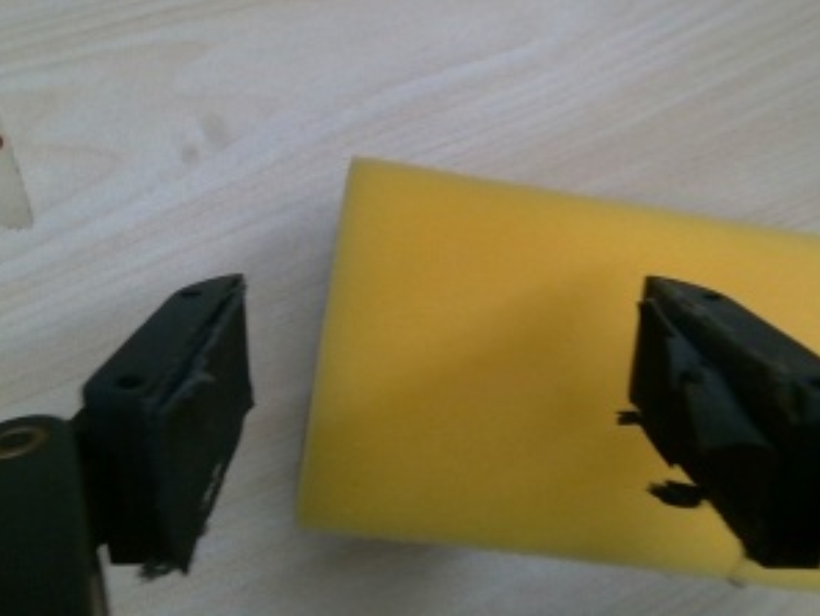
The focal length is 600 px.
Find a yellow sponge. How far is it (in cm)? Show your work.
Position in the image: (470, 451)
Endpoints: (566, 556), (622, 206)
Apparent size = sqrt((622 - 566)**2 + (556 - 206)**2) = 354 px
True size ~ 6.8 cm
Distance = focal length * true size / apparent size = 600 * 6.8 / 354 = 11.5 cm
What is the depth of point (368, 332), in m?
0.114
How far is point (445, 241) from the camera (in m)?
0.118
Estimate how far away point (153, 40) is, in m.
0.157
